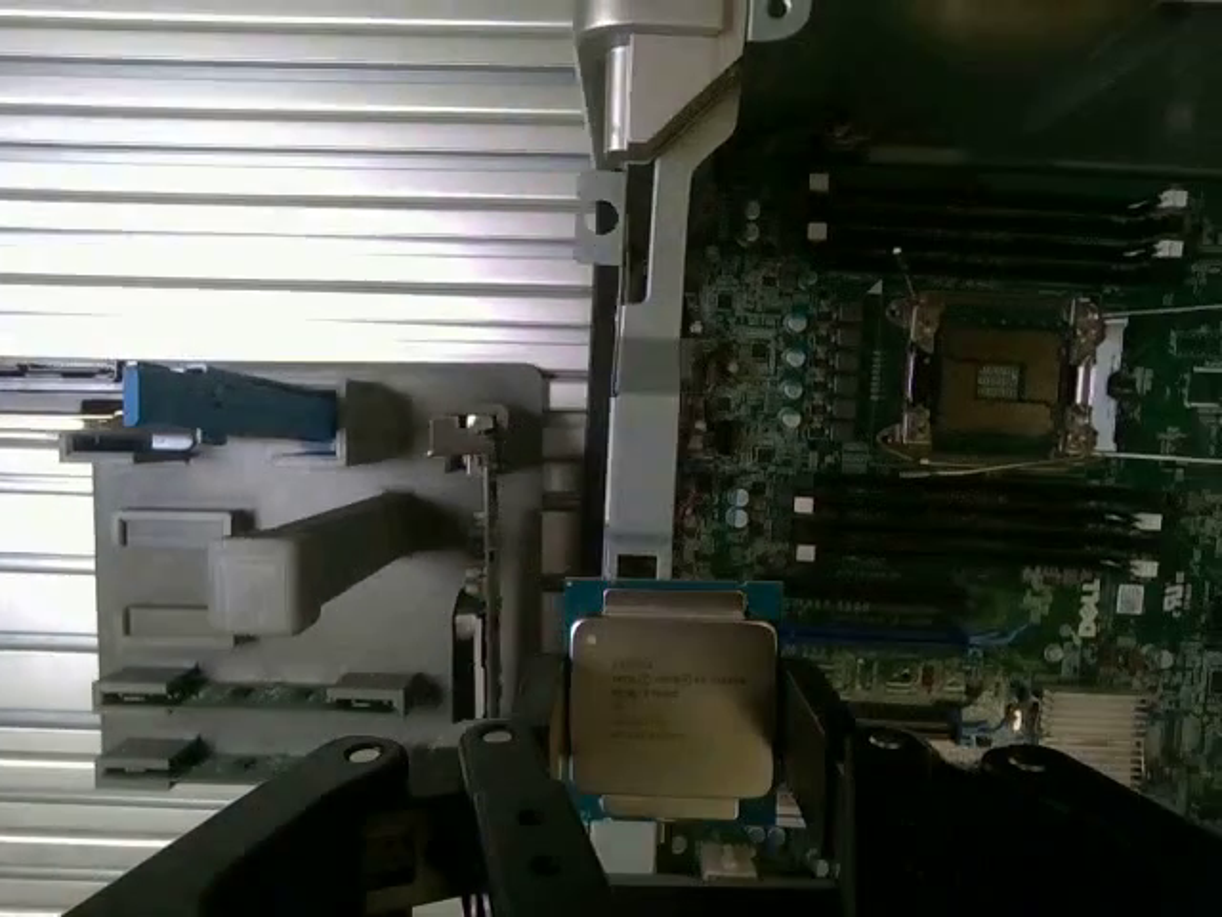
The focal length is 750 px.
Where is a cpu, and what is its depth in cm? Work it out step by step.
Location: (673, 713)
Edges: (665, 818), (672, 584)
Size in the image = √((672 - 665)² + (818 - 584)²) = 234 px
Real size ≈ 4.3 cm
Distance from the camera = focal length × real size / size in the image = 750 × 4.3 / 234 = 13.8 cm
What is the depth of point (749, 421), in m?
0.339
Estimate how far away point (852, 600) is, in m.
0.342
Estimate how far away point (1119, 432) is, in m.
0.336
